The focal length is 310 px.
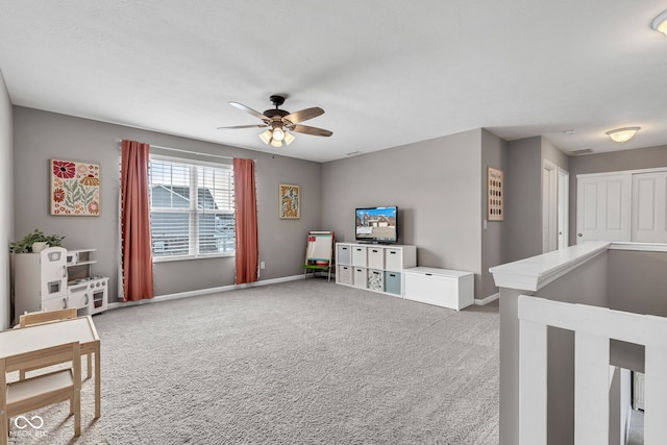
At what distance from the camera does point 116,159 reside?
163 inches

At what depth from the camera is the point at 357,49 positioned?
7.61 ft

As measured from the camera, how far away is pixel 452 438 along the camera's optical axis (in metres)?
1.66

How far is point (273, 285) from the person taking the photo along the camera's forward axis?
5645mm

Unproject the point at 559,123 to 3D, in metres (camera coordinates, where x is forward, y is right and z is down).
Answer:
(4.03, 2.92, -1.28)

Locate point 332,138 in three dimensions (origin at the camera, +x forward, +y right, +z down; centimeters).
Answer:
(480, -1, -130)

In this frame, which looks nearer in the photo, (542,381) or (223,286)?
(542,381)

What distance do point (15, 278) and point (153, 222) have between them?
5.22 feet

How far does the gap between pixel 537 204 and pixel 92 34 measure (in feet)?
17.6

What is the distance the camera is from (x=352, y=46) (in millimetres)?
2275

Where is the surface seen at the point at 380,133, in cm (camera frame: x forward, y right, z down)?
(458, 70, -130)

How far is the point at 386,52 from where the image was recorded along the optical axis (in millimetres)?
2361

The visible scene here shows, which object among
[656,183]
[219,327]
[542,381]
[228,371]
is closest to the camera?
[542,381]

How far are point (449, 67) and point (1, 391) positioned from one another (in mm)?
3389

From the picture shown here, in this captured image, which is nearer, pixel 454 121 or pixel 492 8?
pixel 492 8

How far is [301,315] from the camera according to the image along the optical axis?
3.83 m

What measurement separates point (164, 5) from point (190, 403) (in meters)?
2.43

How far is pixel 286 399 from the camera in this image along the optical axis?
6.59 ft

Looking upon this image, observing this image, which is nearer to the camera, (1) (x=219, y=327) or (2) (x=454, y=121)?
(1) (x=219, y=327)

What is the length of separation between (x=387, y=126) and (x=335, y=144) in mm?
1186

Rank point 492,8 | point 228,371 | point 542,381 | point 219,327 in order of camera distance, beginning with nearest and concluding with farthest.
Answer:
1. point 542,381
2. point 492,8
3. point 228,371
4. point 219,327

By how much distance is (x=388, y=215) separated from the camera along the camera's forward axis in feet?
17.3

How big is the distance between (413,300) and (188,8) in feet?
13.6
